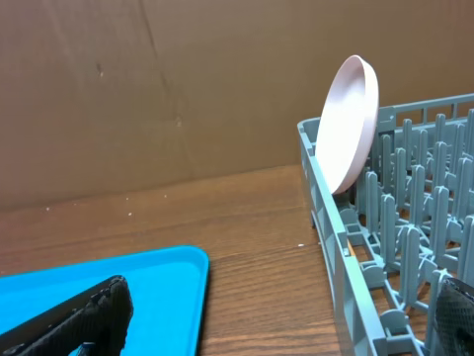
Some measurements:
| the white plate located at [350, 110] left/right of gripper | Right. |
| the teal tray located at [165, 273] left/right of gripper | Left. |
| fingertip plane to the white plate | 0.381 m. |
